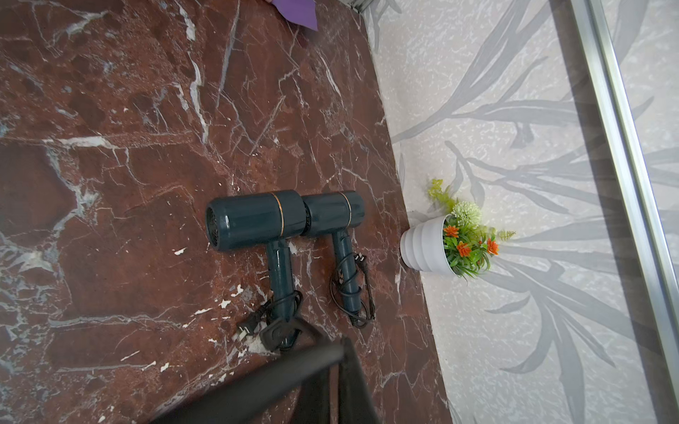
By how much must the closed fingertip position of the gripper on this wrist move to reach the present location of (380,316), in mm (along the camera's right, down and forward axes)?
(101, 151, 405)

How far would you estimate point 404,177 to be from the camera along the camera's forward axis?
66.9 centimetres

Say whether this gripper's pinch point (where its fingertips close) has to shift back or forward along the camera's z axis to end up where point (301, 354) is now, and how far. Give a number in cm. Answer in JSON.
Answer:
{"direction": "back", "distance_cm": 2.9}

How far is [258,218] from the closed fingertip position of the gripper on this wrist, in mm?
227

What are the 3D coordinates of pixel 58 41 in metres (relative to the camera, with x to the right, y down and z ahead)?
(-0.288, -0.170, 0.251)

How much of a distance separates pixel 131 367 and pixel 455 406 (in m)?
0.736

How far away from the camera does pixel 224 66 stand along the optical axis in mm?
369

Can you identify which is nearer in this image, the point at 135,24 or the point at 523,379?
the point at 135,24

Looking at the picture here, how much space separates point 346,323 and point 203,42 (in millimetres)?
487

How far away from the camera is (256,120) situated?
38.8cm

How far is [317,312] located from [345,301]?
0.052 meters

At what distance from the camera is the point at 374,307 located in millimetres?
469

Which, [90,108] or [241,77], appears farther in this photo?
[241,77]

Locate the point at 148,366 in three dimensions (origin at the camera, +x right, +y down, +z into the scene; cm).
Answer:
(-19.5, 15.1, 25.2)

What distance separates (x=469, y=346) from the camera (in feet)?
1.943

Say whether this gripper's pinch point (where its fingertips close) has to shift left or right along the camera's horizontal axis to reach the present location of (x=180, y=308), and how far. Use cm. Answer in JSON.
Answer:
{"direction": "left", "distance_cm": 17.8}

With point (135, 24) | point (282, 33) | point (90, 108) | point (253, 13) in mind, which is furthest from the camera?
point (282, 33)

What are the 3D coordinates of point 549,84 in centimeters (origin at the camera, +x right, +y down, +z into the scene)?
(40.5, -22.4, 44.2)

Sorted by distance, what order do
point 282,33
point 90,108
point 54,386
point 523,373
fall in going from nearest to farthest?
point 54,386 → point 90,108 → point 282,33 → point 523,373

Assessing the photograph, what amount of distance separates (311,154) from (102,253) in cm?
32.2

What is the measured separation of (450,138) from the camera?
0.577 m

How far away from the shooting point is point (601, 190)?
40.9cm

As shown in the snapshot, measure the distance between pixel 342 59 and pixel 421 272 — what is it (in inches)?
21.56

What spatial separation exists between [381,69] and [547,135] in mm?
432

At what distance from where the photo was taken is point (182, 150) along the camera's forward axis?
0.309m

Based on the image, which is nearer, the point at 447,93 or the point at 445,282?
the point at 447,93

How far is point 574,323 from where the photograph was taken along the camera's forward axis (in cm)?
45.3
